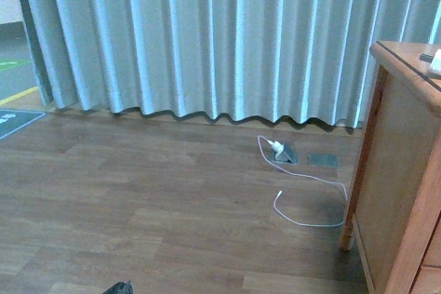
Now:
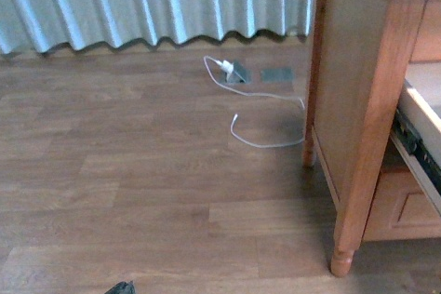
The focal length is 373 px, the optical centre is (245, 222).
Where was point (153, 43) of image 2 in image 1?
[213, 117]
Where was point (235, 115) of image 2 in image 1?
[280, 192]
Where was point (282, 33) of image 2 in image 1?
[331, 123]
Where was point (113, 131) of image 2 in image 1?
[165, 190]
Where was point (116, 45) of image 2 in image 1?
[180, 114]
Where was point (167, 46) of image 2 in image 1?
[224, 122]
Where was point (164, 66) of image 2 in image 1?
[220, 138]
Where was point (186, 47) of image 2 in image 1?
[242, 125]
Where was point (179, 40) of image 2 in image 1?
[236, 118]
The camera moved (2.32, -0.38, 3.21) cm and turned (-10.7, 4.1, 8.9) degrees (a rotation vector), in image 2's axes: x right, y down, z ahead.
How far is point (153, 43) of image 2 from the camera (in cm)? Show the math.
In image 1: (213, 117)
Lens distortion: small
Without the rotation = (213, 117) rotated by (10.7, -4.1, -8.9) degrees = (160, 44)
Disparity in x = 160 − 153 = 7 px, too small to triangulate
Depth by eye ≈ 160.6 cm
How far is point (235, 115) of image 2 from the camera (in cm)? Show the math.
In image 1: (280, 192)
Lens distortion: small
Without the rotation = (280, 192) rotated by (10.7, -4.1, -8.9) degrees = (243, 117)
Disparity in x = 243 − 235 = 8 px, too small to triangulate
Depth by eye ≈ 118.9 cm
